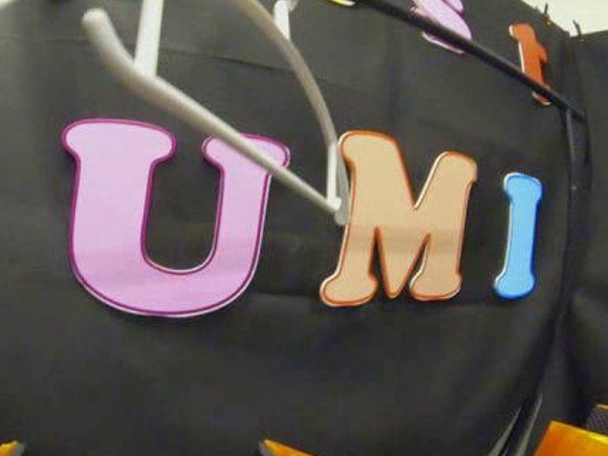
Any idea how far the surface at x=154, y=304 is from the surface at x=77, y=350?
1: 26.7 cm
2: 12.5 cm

2

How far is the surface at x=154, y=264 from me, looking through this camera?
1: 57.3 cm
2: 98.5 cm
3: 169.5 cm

1

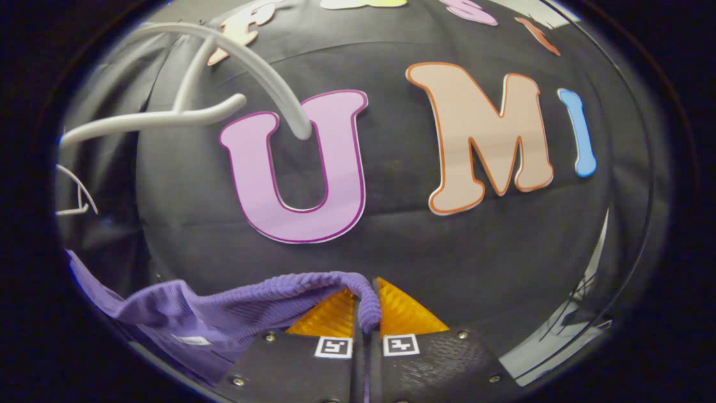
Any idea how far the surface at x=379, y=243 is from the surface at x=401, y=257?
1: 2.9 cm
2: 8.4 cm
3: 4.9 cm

3

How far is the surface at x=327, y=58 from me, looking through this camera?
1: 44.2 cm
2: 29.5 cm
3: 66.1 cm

2

